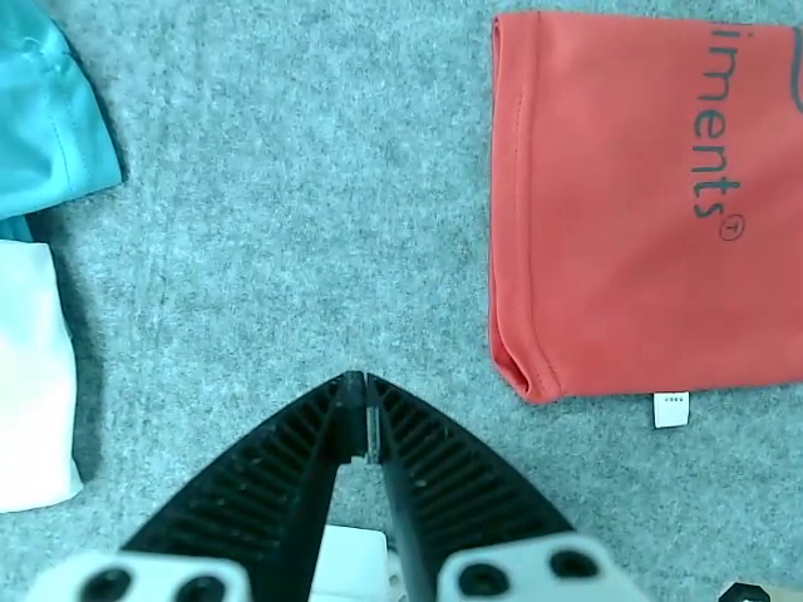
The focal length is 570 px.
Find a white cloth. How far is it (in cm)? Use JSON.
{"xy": [40, 477], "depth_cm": 23.1}
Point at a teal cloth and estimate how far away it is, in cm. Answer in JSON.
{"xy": [57, 149], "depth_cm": 20.5}
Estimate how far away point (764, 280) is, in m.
0.247
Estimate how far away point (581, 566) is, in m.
0.077
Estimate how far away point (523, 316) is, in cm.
23.0
